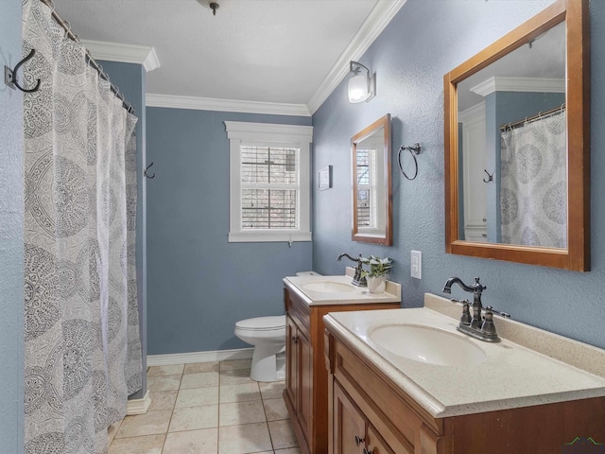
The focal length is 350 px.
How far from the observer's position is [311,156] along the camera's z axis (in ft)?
11.6

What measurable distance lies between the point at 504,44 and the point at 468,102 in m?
0.22

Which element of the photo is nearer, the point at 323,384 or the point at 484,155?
the point at 484,155

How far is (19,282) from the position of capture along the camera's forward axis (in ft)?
3.37

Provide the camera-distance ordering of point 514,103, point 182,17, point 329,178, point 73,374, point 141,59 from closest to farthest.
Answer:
point 514,103 < point 73,374 < point 182,17 < point 141,59 < point 329,178

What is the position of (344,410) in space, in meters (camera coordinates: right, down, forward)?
(0.15, 0.65, 1.24)

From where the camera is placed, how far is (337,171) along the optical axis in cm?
275

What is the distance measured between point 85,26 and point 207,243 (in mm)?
1853

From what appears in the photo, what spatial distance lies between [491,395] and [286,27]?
2.12 m

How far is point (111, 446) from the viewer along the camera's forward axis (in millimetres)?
2006

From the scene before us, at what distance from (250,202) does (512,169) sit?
8.58ft

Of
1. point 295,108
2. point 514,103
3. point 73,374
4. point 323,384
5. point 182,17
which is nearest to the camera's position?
point 514,103

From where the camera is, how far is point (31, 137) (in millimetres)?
1241

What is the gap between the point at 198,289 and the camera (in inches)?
129

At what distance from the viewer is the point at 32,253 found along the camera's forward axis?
1205 millimetres

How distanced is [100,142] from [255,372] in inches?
80.3

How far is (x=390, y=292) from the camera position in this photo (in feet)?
6.15

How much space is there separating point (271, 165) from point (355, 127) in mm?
1338

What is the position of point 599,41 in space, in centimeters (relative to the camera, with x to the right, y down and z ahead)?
(73, -46, 86)

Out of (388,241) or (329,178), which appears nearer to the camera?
(388,241)

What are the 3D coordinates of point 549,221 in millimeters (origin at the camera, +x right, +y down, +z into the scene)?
(697, -15, 990)

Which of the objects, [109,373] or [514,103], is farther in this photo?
[109,373]

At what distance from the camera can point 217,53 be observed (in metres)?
2.41
